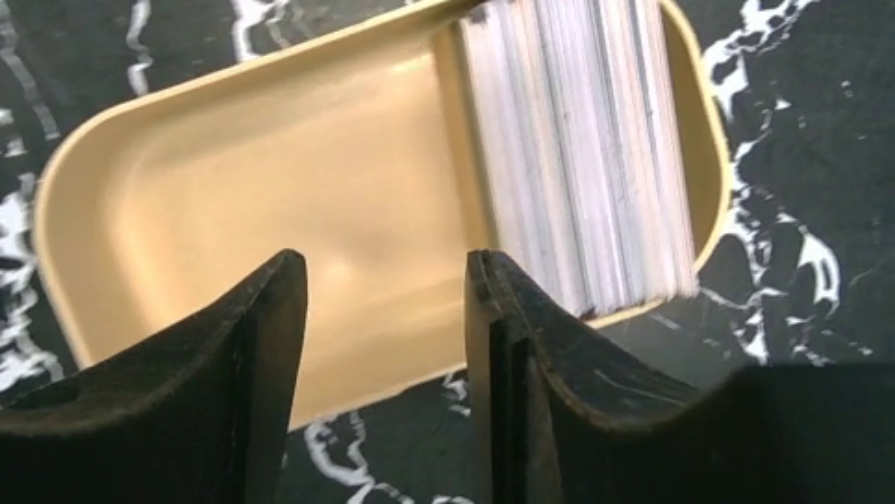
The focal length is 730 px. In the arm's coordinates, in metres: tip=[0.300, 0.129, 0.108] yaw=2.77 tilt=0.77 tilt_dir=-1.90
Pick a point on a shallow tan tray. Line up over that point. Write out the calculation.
Shallow tan tray: pixel (330, 147)
Spot straight below the gripper: (402, 203)
Offset right in the image ≈ -0.023 m
Offset up in the image ≈ 0.018 m
Image right, in the arm's axes = (cos(yaw), sin(yaw)) = (cos(2.77), sin(2.77)) = (-0.932, 0.363)
Image up, in the arm's axes = (-sin(yaw), cos(yaw)) = (-0.363, -0.932)
Move = offset right · image right + offset up · image up = -0.023 · (-0.932, 0.363) + 0.018 · (-0.363, -0.932) = (0.015, -0.025) m
Goal = tip + move = (0.300, 0.129) + (0.015, -0.025) = (0.315, 0.104) m
Length of the move = √(0.015² + (-0.025)²) = 0.029 m
Lined up already (within 0.02 m)? 0.029 ≥ 0.02, so no
